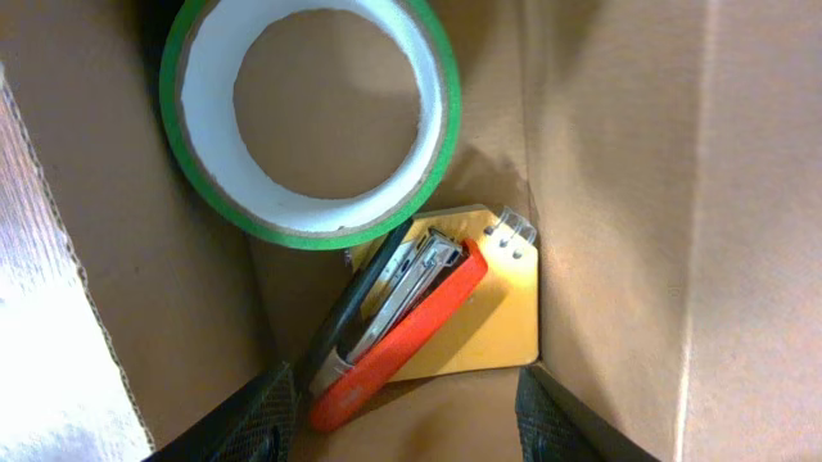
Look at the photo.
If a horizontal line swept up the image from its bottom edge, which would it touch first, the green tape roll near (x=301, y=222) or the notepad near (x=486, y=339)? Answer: The notepad
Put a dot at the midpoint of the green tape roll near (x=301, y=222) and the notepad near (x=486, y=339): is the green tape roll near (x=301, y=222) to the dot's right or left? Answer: Left
